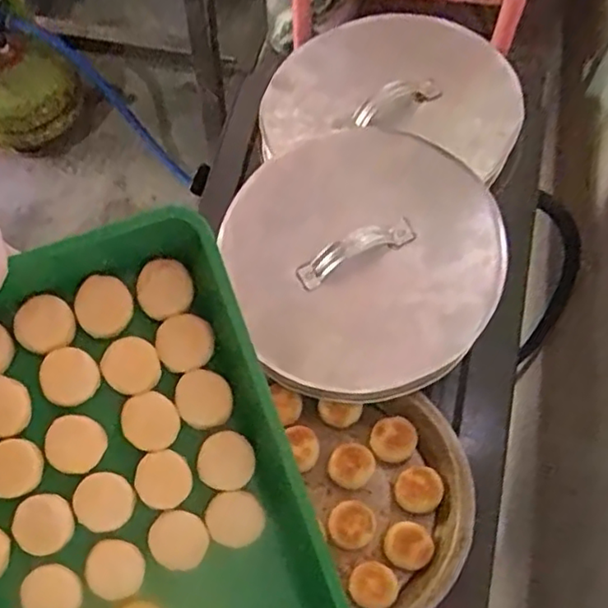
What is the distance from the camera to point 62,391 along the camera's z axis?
40.3cm

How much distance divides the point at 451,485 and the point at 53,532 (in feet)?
1.099

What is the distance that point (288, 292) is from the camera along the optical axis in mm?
592

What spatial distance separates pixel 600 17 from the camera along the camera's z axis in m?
1.057

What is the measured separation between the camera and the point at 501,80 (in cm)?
72.8

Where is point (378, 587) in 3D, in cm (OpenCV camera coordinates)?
(6.3, 23.6, 49.4)

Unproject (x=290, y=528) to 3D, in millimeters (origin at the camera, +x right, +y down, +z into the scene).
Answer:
(-9, 151, 399)

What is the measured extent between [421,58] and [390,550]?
49.9 cm

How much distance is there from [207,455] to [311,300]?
0.718 ft

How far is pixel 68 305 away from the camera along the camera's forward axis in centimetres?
42.1

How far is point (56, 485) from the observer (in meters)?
0.385

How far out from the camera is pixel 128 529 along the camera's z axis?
389 millimetres

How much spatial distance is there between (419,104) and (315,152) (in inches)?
5.14

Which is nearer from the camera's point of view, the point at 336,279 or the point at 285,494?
the point at 285,494

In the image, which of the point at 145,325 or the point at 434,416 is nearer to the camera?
the point at 145,325

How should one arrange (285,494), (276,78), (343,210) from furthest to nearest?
(276,78)
(343,210)
(285,494)

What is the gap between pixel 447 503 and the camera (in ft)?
1.747

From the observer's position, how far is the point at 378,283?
598 mm

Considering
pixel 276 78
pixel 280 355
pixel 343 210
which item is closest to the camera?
pixel 280 355

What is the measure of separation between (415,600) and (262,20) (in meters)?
1.572

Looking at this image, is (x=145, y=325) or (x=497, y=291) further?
(x=497, y=291)

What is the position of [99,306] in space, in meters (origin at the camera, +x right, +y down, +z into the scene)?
(-0.141, 0.003, 0.422)

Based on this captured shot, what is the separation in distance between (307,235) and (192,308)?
0.218m
